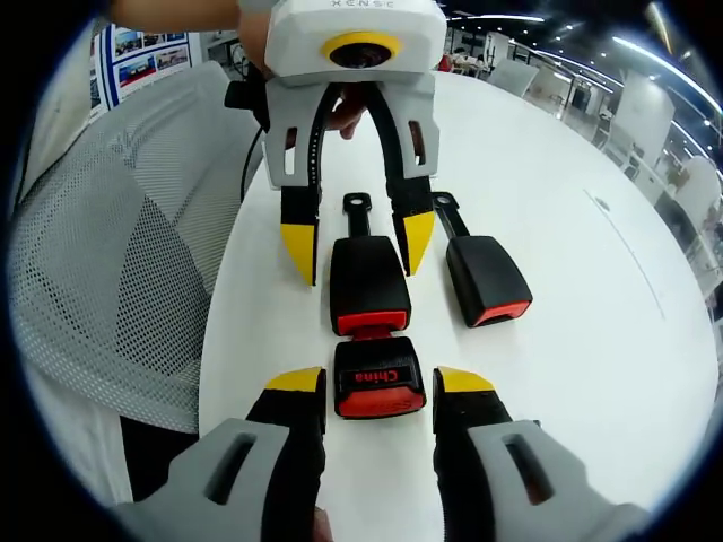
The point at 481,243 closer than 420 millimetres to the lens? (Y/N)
Y
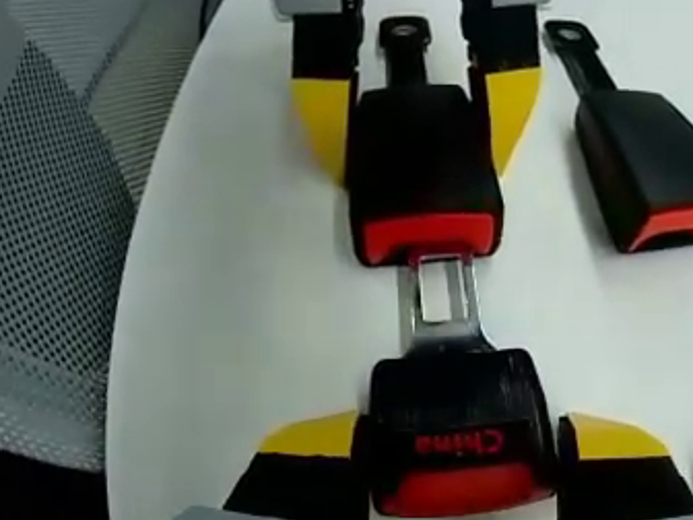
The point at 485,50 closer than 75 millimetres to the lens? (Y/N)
N
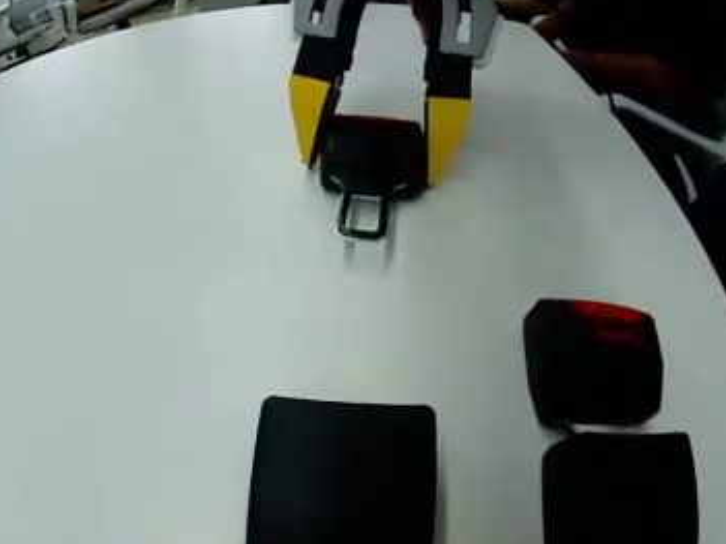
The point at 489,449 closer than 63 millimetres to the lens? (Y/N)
N
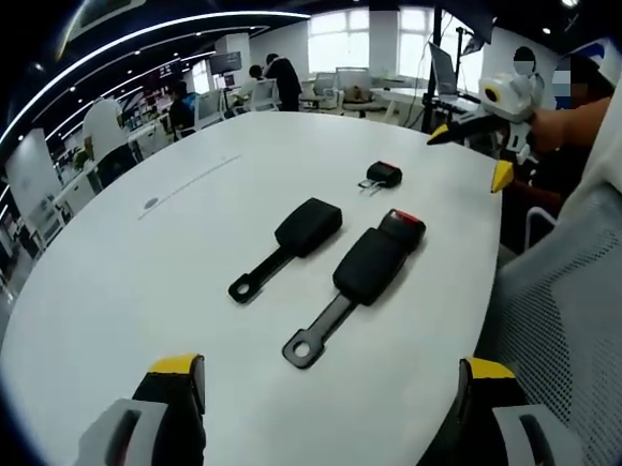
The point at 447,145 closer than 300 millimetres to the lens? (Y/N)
N
